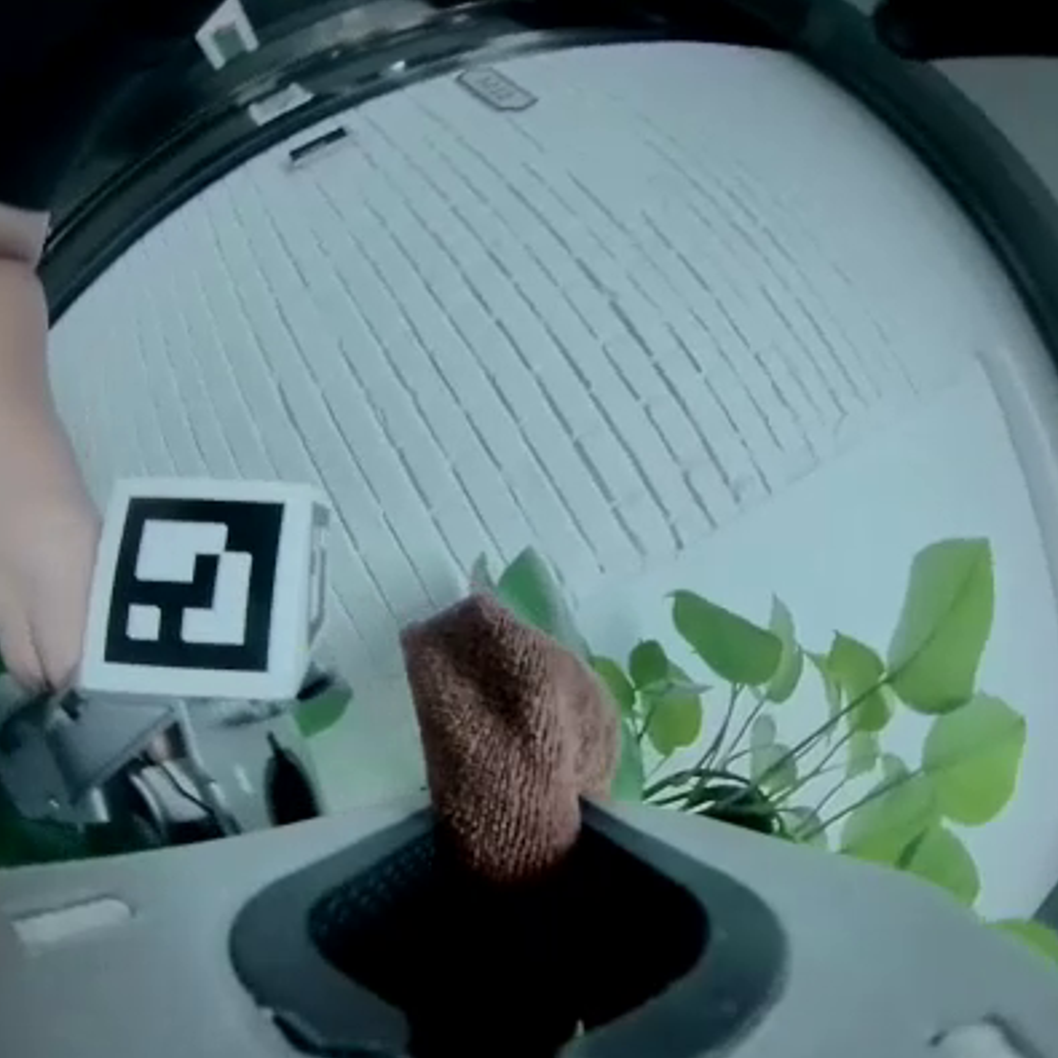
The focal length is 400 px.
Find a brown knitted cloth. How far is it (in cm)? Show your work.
Location: (510, 721)
Edge pixels: (492, 592), (547, 874)
Apparent size = sqrt((547 - 492)^2 + (874 - 592)^2) = 287 px
Real size ≈ 6.9 cm
Depth = focal length * real size / apparent size = 400 * 6.9 / 287 = 9.6 cm
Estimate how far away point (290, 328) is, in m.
0.604
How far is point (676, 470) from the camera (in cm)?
60.4
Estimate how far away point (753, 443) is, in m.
0.606
